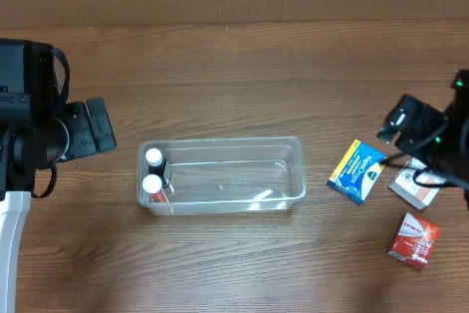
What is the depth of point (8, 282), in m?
0.393
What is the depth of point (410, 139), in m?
0.596
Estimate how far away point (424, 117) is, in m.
0.588
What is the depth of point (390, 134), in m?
0.622
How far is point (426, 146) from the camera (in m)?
0.577
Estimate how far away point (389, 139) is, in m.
0.624
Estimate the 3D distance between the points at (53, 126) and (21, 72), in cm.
8.1
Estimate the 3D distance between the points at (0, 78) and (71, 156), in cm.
15.1
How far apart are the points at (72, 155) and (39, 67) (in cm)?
13.7
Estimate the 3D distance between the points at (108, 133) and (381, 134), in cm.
36.7
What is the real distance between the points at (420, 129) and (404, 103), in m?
0.041
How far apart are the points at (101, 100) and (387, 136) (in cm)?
38.6
